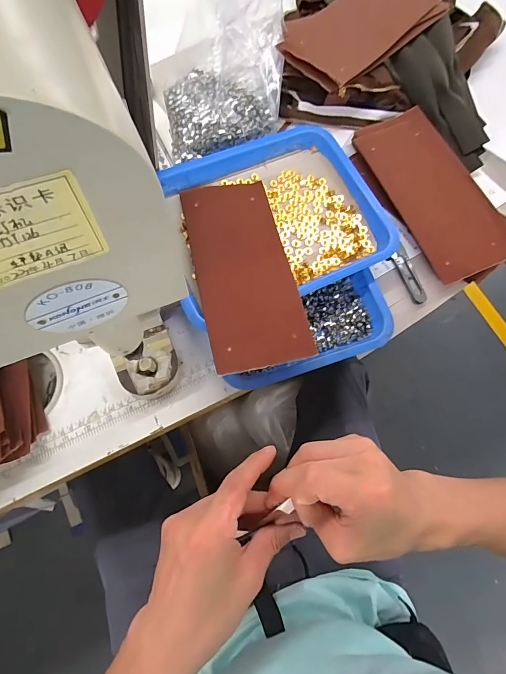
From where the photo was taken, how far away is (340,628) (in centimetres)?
41.5

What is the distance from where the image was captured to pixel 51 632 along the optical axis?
1.58 meters

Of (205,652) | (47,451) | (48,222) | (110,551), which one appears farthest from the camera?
(110,551)

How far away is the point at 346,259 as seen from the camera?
1.551 ft

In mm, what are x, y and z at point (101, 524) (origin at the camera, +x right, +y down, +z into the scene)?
(-226, 279, 547)

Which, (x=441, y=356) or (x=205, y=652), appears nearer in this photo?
(x=205, y=652)

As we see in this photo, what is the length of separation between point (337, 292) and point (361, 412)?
0.846ft

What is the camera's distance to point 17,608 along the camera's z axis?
1533 millimetres

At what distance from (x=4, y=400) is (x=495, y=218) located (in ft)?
2.14

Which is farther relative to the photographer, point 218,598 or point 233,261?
point 233,261

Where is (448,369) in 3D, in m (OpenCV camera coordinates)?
(0.673, 0.112, 1.297)

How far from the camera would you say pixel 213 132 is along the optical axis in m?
0.51

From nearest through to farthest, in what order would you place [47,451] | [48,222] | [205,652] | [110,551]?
[48,222], [205,652], [47,451], [110,551]

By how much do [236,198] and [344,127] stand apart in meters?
0.23

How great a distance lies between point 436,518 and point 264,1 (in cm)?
66.6

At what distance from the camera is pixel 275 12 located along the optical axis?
0.53 m

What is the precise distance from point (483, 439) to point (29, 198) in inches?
56.83

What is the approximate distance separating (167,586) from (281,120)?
0.60 m

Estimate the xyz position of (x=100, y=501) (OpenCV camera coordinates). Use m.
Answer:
(-0.232, 0.250, 0.557)

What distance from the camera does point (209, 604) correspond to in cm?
24.9

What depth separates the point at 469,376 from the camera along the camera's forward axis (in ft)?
4.17

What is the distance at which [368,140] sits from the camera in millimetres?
542

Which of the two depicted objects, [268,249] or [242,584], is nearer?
[242,584]
